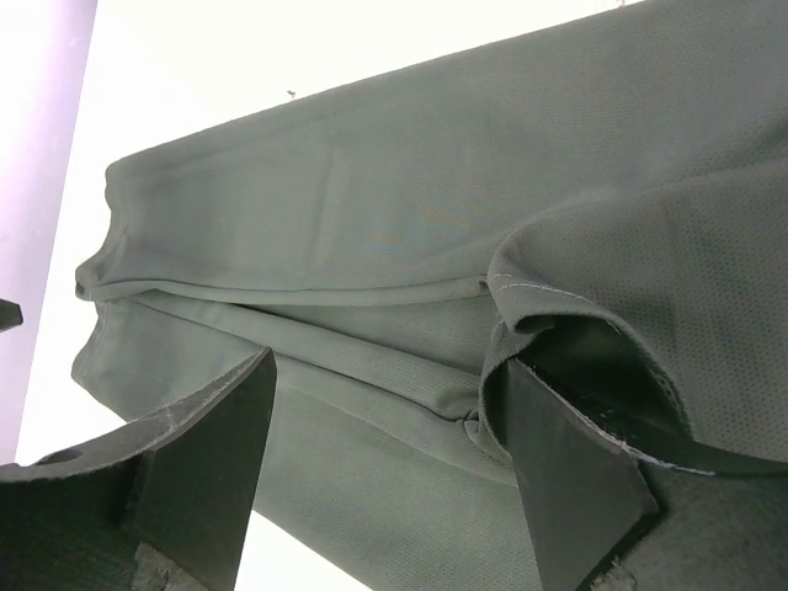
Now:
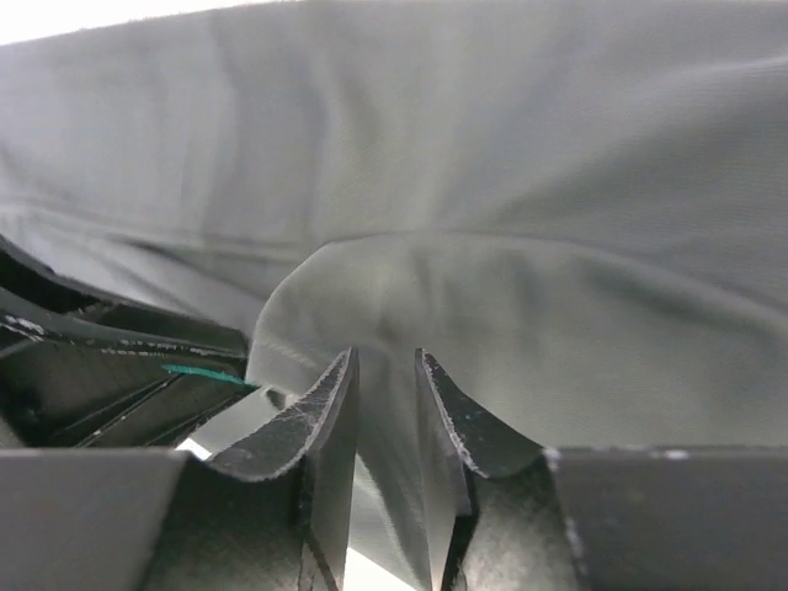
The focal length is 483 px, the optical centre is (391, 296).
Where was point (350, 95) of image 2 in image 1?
[521, 126]
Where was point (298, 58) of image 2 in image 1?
[461, 104]
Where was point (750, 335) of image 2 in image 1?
out of view
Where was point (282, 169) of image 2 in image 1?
[437, 208]
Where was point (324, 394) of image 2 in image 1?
on the gripper
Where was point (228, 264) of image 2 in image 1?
[361, 317]
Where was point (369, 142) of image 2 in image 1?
[546, 165]
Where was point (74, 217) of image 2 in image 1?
[192, 288]
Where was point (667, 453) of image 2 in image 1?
on the gripper
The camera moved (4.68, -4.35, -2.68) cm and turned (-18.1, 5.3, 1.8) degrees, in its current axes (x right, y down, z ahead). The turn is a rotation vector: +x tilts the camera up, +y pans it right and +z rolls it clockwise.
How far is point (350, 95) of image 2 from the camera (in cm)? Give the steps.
Same point in image 1: (521, 126)
Lens distortion: small
Without the rotation = (521, 126) rotated by (18.1, -5.3, -1.8) degrees = (484, -72)
Shift in y = -72 - 95 = -167 px
Pixels from centre = -72 - 296 = -368 px
Depth = (focal length × move down - pixels from centre × move ahead) / shift = (483 × (-4.35) - (-368) × (-2.68)) / (-167) = (-2101.05 - 986.24) / (-167) = -3087.29 / (-167) = 18.5 cm
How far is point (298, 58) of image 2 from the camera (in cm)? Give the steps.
Same point in image 1: (461, 104)
Lens distortion: small
Without the rotation = (461, 104) rotated by (18.1, -5.3, -1.8) degrees = (415, -105)
Shift in y = -105 - 58 = -163 px
Pixels from centre = -105 - 296 = -401 px
Depth = (focal length × move down - pixels from centre × move ahead) / shift = (483 × (-4.35) - (-401) × (-2.68)) / (-163) = (-2101.05 - 1074.68) / (-163) = -3175.73 / (-163) = 19.5 cm
